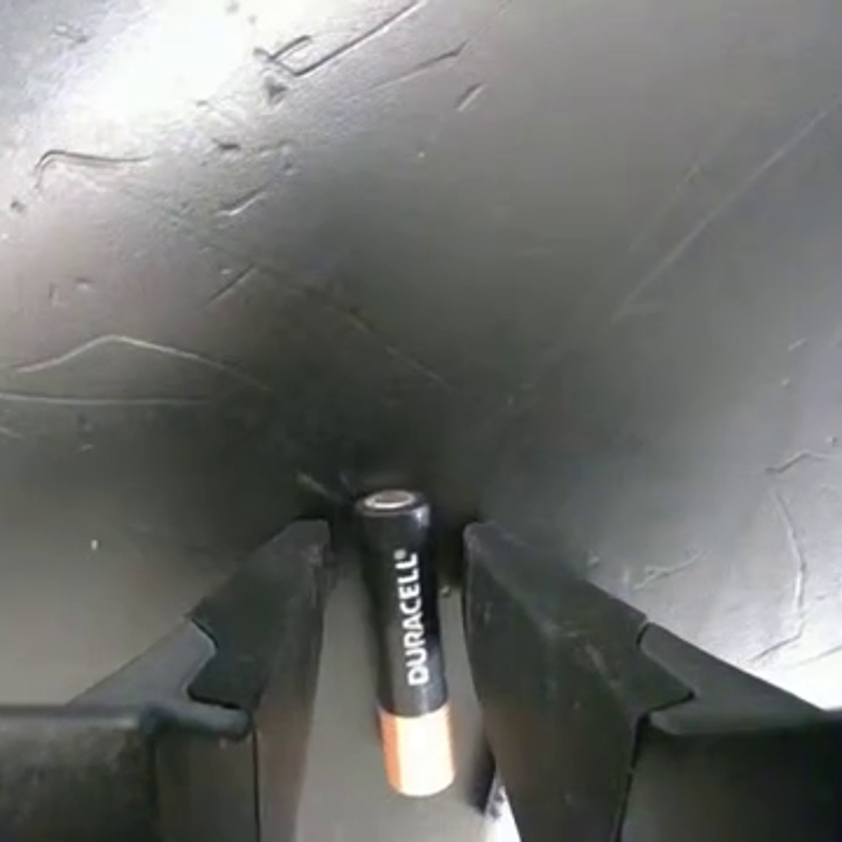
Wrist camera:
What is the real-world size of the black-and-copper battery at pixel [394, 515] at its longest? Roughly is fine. 5cm.
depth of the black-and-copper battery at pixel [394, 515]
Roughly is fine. 10cm.
